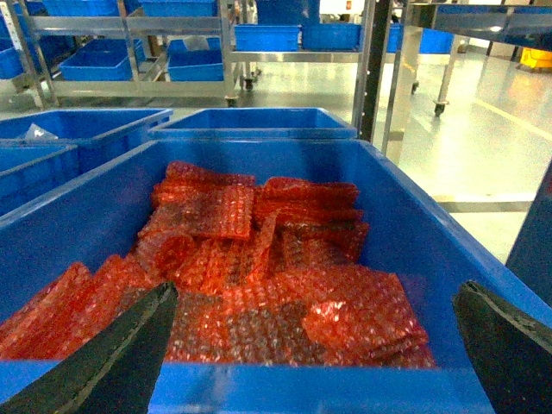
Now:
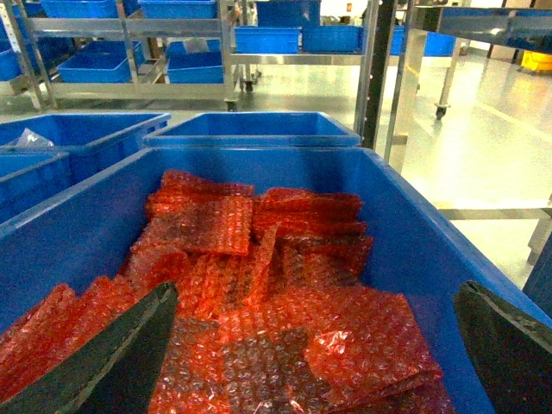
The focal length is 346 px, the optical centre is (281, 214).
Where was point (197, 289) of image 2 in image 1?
[203, 268]
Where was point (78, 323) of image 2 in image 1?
[95, 294]
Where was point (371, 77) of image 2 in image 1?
[368, 73]
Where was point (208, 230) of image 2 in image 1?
[211, 217]
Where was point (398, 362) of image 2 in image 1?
[387, 327]
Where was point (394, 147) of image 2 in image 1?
[391, 143]
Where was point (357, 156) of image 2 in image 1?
[354, 148]
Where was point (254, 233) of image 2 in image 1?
[255, 219]
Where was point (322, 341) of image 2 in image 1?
[318, 311]
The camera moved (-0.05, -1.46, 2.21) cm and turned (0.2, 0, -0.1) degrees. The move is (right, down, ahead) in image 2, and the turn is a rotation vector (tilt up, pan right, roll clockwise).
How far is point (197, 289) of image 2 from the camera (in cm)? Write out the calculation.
Match in image 1: (203, 268)
Lens distortion: small
Without the rotation = (203, 268) rotated by (-0.2, 0, 0.1) degrees = (203, 269)
Disparity in y = 269 - 289 = -20 px
Pixels from centre = 269 - 214 = 55 px
Depth = (focal length × move down - pixels from centre × move ahead) / disparity = (346 × (-1.46) - 55 × 2.21) / (-20) = (-505.16 - 121.55) / (-20) = -626.71 / (-20) = 31.3 cm
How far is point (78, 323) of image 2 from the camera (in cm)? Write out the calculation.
Match in image 1: (95, 294)
Lens distortion: small
Without the rotation = (95, 294) rotated by (-0.2, 0, 0.1) degrees = (95, 295)
Disparity in y = 295 - 323 = -28 px
Pixels from centre = 295 - 214 = 81 px
Depth = (focal length × move down - pixels from centre × move ahead) / disparity = (346 × (-1.46) - 81 × 2.21) / (-28) = (-505.16 - 179.01) / (-28) = -684.17 / (-28) = 24.4 cm
